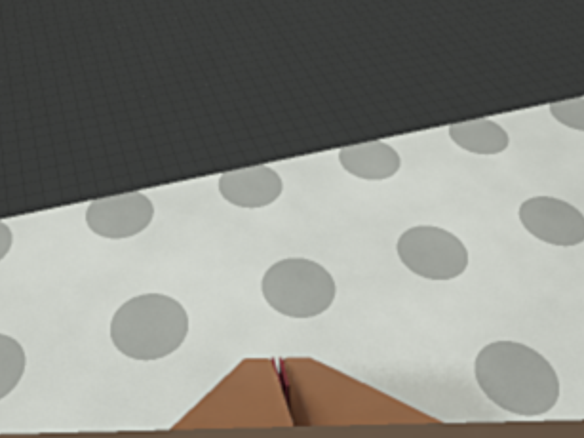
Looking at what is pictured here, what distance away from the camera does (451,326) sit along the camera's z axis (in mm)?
270

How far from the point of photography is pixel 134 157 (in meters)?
1.46

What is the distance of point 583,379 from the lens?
0.26m

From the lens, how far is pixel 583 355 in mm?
266

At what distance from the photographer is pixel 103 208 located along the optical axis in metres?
0.30

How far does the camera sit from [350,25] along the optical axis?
185.8 centimetres

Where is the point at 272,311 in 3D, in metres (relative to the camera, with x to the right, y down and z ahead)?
(-0.008, 0.034, 0.269)

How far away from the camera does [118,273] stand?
0.28 m

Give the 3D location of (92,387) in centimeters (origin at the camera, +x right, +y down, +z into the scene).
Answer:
(-6.9, 5.7, 24.2)

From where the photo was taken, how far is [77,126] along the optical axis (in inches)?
59.40

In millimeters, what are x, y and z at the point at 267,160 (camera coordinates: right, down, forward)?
(-54, -124, 1474)

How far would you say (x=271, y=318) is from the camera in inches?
10.49
